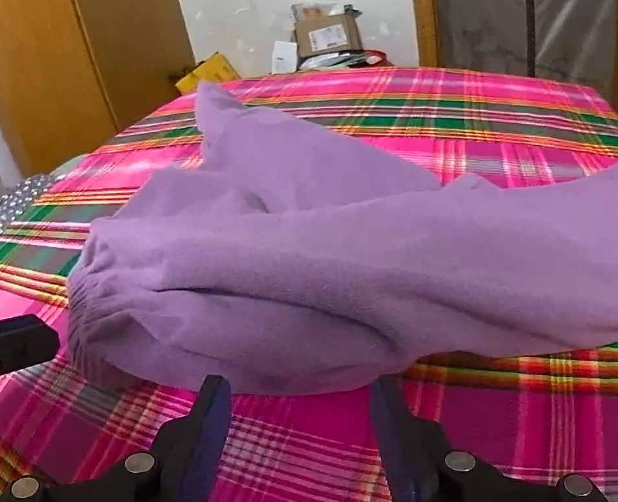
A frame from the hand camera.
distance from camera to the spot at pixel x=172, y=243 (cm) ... 20
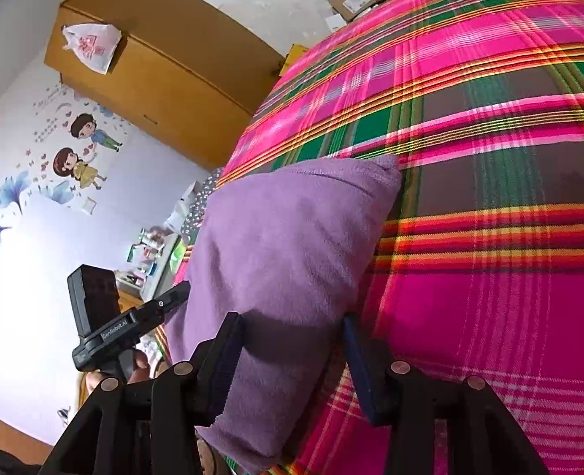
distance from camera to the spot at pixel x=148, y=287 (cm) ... 126
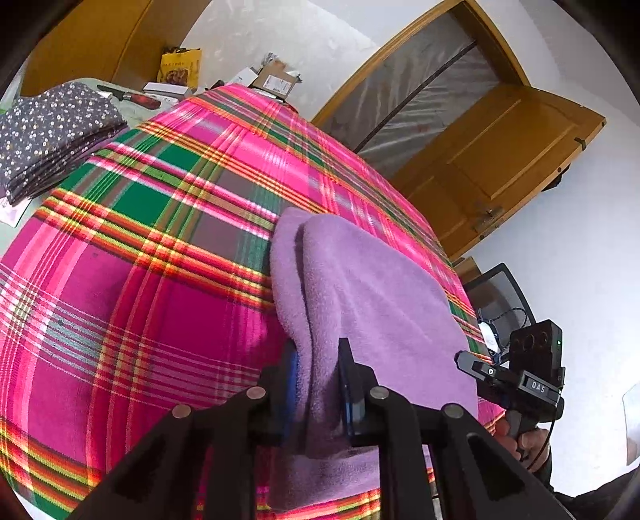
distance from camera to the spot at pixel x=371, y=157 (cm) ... 171
